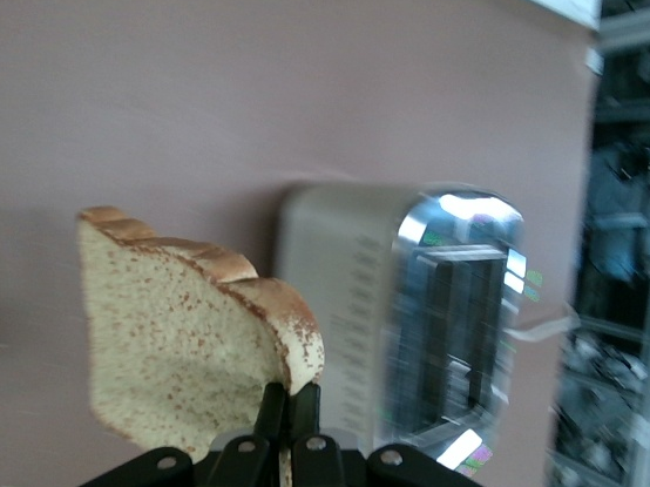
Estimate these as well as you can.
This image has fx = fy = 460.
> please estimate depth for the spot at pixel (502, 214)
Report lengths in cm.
37.3
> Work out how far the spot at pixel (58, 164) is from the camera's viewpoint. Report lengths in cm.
33.9
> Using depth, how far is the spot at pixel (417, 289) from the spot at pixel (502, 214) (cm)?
11.0
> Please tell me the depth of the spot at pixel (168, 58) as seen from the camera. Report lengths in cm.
37.4
